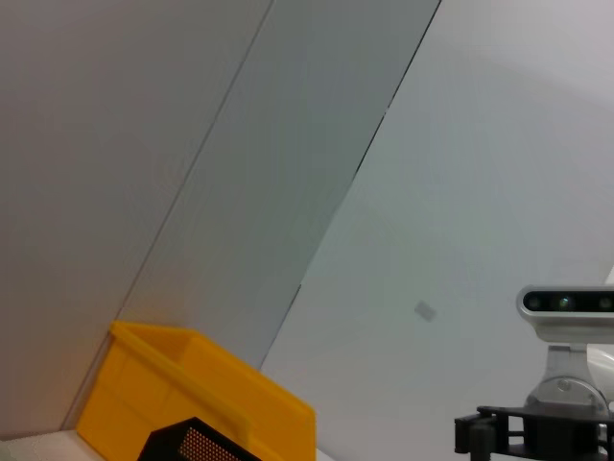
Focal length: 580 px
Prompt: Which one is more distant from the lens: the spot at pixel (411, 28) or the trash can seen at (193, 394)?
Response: spot at pixel (411, 28)

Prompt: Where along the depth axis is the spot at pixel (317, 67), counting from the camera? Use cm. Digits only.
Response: 69.3

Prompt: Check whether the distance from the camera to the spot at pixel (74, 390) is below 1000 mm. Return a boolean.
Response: true

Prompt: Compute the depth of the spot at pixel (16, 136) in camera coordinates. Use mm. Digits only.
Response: 416

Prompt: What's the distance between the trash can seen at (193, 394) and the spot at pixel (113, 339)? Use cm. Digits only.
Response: 11.6

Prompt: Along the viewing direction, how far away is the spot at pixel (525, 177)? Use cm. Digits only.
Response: 85.7

